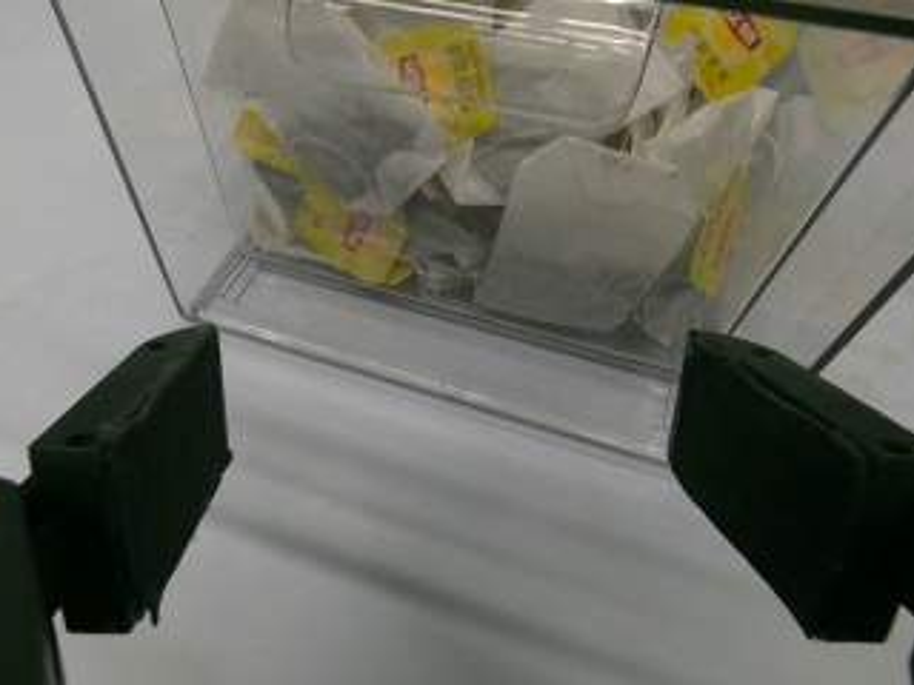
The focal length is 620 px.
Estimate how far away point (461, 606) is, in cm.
13.8
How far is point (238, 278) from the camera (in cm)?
19.4
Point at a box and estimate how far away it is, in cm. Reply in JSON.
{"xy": [466, 192], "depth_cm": 15.1}
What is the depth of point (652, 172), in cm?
12.9
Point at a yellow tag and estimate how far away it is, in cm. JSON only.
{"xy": [732, 206], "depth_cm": 14.2}
